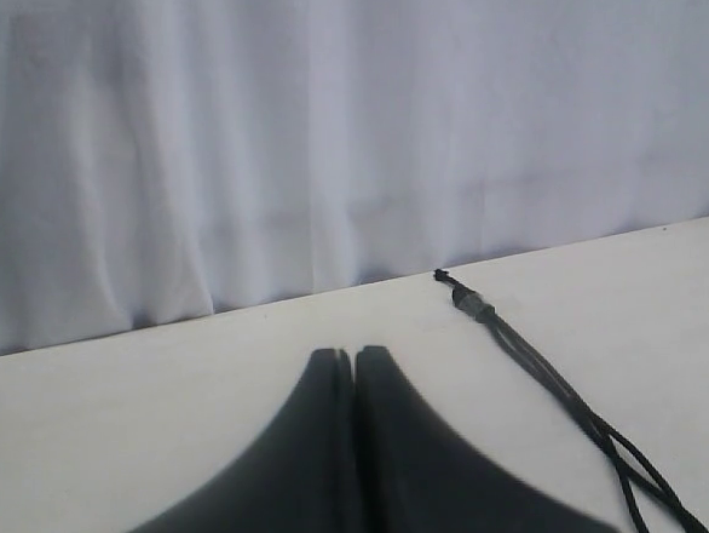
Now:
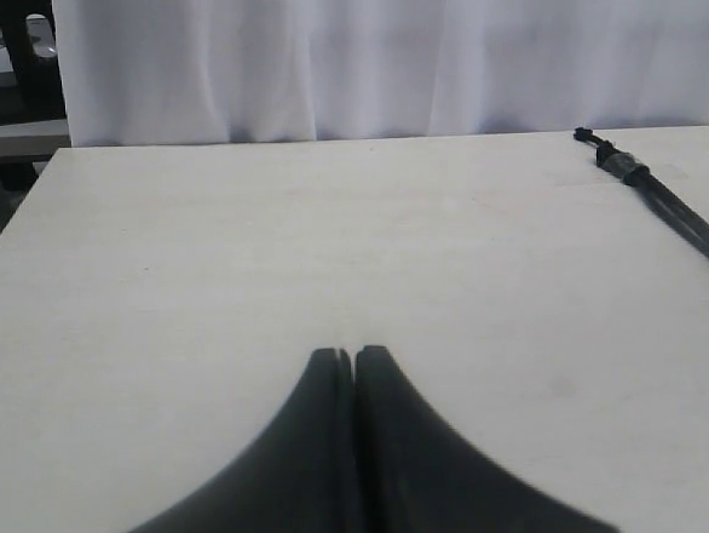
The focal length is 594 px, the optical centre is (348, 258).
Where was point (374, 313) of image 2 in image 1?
hidden
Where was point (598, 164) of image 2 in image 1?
[454, 304]
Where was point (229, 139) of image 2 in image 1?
[132, 327]
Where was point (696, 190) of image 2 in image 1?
[532, 320]
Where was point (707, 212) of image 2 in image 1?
[542, 341]
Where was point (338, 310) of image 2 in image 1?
hidden
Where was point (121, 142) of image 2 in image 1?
[27, 347]
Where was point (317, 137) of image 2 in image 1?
[214, 311]
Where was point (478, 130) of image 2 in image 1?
[355, 281]
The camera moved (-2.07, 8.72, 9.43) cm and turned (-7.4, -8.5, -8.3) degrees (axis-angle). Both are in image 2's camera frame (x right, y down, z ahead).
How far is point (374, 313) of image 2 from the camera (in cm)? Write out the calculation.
In image 1: hidden, so can't triangulate
Estimated depth ≈ 42.4 cm
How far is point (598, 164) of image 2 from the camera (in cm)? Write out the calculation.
In image 1: (454, 304)
Lens distortion: small
Without the rotation = (454, 304) rotated by (7.4, 8.5, 8.3) degrees = (545, 249)
Disparity in y = 249 − 164 = 85 px
Pixels from centre = 249 − 258 = -9 px
Depth = (focal length × move down − pixels from centre × move ahead) ÷ disparity = (594 × 8.72 − (-9) × 9.43) ÷ 85 = (5179.68 − (-84.87)) ÷ 85 = 5264.55 ÷ 85 = 61.9 cm
